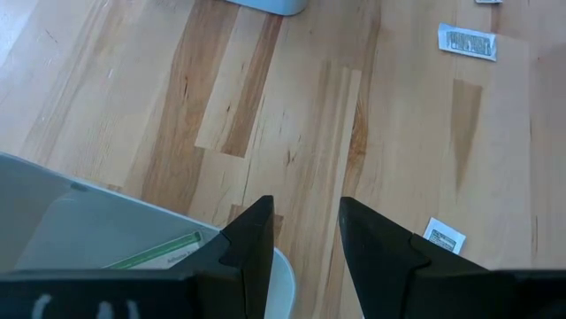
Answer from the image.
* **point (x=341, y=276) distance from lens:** 22.8 centimeters
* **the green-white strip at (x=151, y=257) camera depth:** 21.4 centimeters
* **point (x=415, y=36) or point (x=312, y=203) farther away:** point (x=415, y=36)
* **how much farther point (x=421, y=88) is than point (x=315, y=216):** 4.1 centimeters
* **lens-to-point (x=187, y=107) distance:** 25.1 centimeters
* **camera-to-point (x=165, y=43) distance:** 26.5 centimeters
